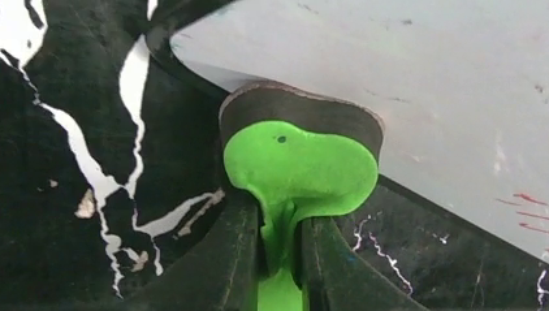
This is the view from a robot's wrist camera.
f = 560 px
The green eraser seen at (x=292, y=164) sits 121 millimetres from the camera.
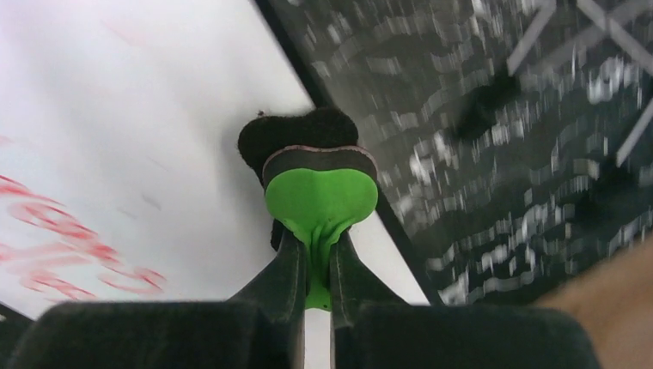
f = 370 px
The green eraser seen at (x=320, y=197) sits 113 millimetres from the camera.
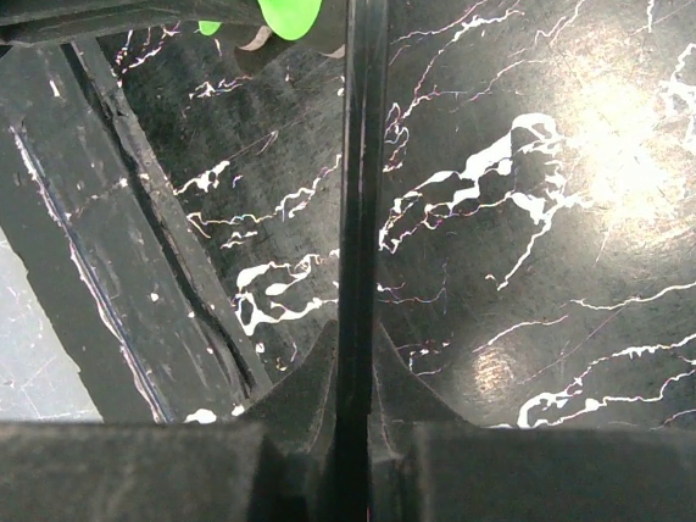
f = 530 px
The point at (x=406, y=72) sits 270 millimetres from the camera.
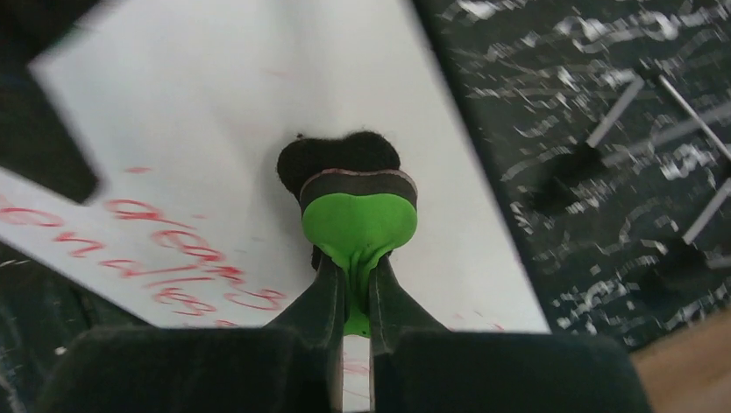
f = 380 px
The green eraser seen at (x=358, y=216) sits 111 millimetres from the camera.
